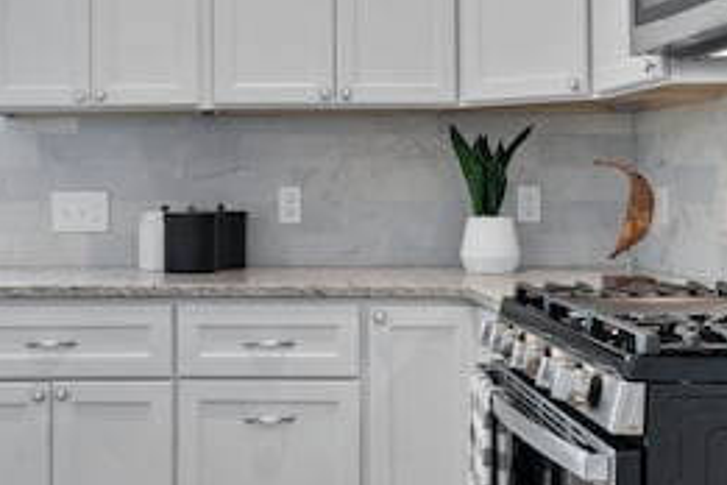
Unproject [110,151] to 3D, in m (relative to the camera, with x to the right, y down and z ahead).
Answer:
(-0.78, -0.28, 3.63)

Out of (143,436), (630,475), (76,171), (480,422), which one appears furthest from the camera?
(76,171)

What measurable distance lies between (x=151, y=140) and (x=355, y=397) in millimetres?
1090

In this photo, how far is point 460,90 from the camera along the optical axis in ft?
11.1

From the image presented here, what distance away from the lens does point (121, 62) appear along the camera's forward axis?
10.8ft

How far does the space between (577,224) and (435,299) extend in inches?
32.5

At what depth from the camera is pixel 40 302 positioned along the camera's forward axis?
3.00 meters

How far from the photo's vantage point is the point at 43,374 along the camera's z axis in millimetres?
3009

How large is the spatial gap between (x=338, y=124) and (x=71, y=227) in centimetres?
88

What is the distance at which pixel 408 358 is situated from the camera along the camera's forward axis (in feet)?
10.1

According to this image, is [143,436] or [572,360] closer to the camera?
[572,360]

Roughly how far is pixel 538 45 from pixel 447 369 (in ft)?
2.87

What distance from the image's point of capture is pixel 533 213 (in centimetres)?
371

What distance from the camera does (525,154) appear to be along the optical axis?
3713 mm

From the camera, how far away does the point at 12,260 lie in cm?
363

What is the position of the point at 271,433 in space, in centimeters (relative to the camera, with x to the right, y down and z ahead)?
(-23, 48, 306)

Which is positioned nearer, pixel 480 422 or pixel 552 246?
pixel 480 422

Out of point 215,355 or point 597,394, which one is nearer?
point 597,394

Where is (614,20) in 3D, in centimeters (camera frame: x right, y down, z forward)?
(60, -53, 294)

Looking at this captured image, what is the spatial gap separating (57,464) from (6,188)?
1.00 m

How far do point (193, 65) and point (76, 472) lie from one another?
113 centimetres

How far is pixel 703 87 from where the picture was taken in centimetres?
282

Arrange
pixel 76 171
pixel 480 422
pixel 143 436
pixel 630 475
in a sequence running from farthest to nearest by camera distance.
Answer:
1. pixel 76 171
2. pixel 143 436
3. pixel 480 422
4. pixel 630 475
